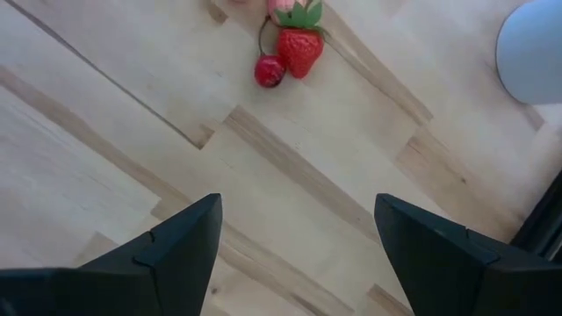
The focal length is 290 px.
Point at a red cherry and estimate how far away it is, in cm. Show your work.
Location: (270, 69)
Endpoints: (270, 55), (270, 87)
Apparent span = 87 - 55 = 32 px
Real span ~ 2.1 cm
Distance from the camera = focal length * real span / apparent span = 290 * 2.1 / 32 = 19.0 cm
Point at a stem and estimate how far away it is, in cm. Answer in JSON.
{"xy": [268, 17], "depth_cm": 20.8}
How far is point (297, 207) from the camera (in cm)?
22.3
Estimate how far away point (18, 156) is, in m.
0.183
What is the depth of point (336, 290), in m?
0.234
